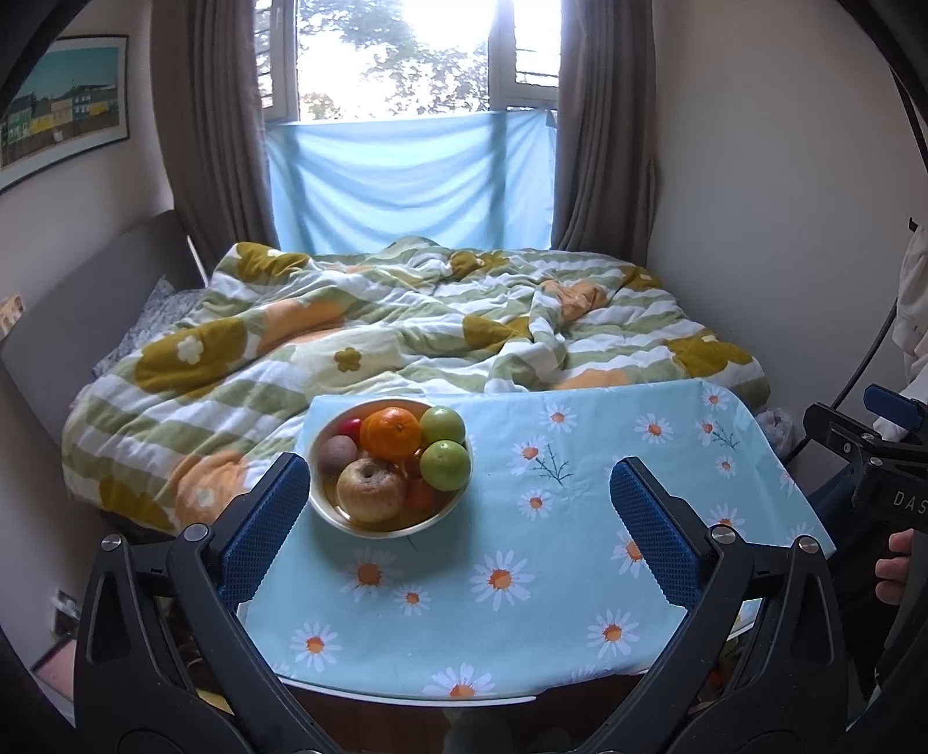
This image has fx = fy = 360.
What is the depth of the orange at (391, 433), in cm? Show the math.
Actual size ~ 6.0 cm
Edges: (391, 407), (391, 461)
Size in the image = 461 - 407 = 54 px
Distance = focal length * actual size / size in the image = 360 * 6.0 / 54 = 40.0 cm
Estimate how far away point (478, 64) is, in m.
1.22
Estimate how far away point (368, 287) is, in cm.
105.7
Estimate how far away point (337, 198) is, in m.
1.46
